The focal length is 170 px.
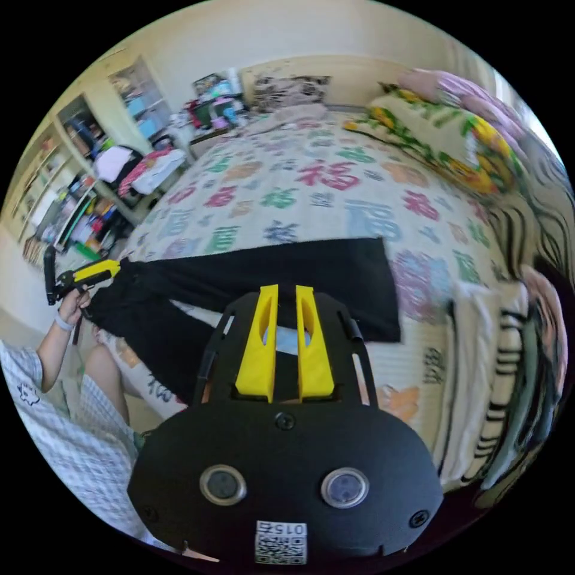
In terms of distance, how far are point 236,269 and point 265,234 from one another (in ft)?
0.367

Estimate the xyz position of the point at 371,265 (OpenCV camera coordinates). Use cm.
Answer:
(16.6, -5.3, 31.7)

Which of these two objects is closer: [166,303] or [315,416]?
[315,416]

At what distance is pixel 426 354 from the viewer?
23.3 cm

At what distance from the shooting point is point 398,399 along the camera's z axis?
215mm

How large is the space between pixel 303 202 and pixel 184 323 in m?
0.431

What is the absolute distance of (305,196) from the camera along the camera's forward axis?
0.430 meters

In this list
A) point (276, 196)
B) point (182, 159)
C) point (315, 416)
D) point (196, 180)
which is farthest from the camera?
point (182, 159)

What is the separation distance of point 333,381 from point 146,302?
558mm

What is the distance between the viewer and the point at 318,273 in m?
0.322

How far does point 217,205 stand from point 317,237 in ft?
1.248

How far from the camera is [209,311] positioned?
343 mm

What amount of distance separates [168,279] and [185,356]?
8.88 inches

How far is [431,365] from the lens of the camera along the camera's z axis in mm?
223

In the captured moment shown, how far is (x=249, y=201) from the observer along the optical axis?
47.0 cm

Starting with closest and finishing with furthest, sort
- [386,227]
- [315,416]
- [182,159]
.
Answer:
[315,416]
[386,227]
[182,159]

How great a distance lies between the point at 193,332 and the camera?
32.8 cm

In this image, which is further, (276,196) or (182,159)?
(182,159)

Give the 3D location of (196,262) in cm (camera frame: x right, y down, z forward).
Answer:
(-24.9, -7.6, 40.4)

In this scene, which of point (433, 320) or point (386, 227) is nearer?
point (433, 320)

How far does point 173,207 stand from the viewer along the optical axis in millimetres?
583

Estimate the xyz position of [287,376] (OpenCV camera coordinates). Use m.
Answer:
(-0.004, 0.143, 0.263)

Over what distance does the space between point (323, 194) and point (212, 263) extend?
1.159 ft
